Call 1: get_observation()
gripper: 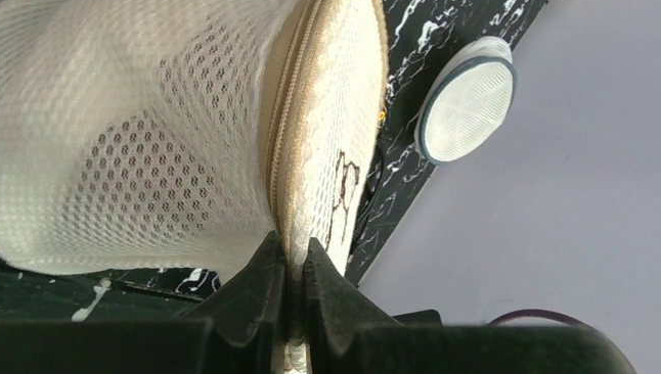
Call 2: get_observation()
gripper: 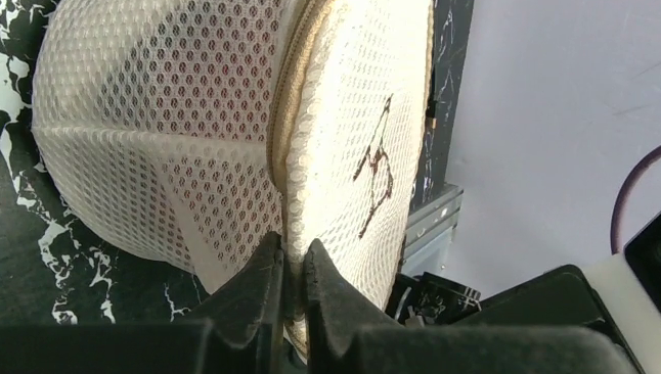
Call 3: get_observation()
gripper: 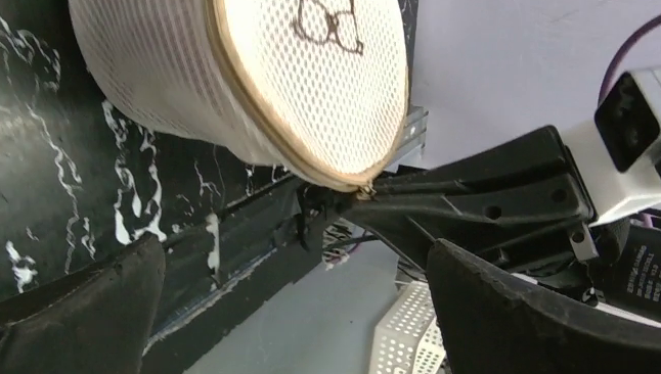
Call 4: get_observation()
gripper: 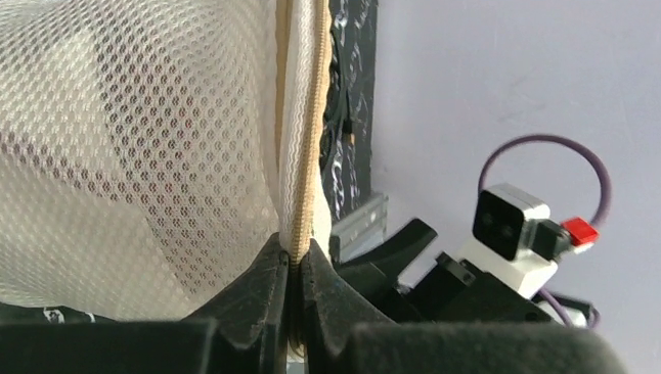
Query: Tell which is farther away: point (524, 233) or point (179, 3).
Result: I'd go with point (524, 233).
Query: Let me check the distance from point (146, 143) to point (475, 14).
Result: The distance is about 601 mm.
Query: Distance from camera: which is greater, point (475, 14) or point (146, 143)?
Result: Point (475, 14) is further away.
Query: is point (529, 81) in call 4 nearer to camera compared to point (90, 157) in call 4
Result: no
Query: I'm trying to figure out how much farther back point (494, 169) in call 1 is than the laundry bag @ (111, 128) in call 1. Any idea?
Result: 612 mm farther.
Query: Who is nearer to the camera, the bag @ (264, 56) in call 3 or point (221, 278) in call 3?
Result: The bag @ (264, 56) in call 3 is the nearer one.
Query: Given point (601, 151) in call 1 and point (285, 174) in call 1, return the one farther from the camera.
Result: Point (601, 151) in call 1 is farther.
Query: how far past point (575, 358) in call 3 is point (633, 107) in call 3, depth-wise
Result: It's 154 mm deeper.
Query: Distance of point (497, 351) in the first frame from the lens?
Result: 33 mm.
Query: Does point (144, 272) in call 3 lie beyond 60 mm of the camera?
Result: yes
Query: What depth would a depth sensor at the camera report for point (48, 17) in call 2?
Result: Approximately 180 mm.
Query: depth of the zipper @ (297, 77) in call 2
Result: The zipper @ (297, 77) in call 2 sits about 113 mm away.
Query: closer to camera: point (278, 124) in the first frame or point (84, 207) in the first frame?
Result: The closer one is point (278, 124) in the first frame.
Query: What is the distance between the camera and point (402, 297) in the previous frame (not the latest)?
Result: Close to 878 mm.
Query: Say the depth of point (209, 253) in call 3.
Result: About 365 mm from the camera.
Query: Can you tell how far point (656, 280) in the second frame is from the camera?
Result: Somewhere near 193 mm.
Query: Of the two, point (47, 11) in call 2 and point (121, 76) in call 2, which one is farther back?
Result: Point (47, 11) in call 2 is further.
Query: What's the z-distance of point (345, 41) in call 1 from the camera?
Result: About 145 mm.
